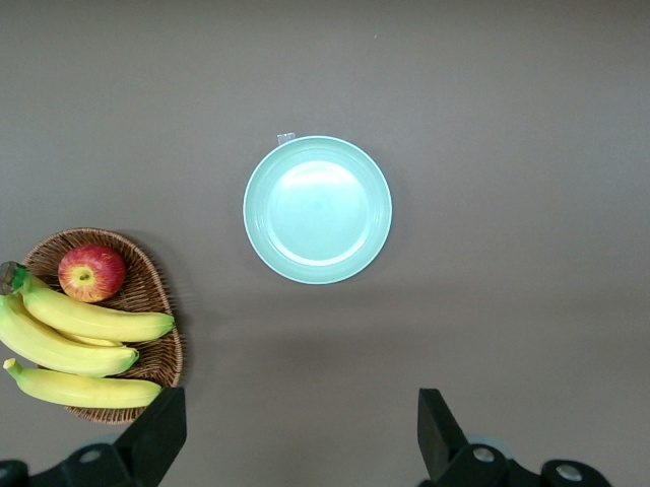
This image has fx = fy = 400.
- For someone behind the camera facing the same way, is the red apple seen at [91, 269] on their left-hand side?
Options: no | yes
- yes
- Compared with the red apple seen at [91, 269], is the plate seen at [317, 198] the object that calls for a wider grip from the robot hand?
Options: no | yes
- yes
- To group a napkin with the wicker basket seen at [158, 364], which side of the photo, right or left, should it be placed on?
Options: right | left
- left
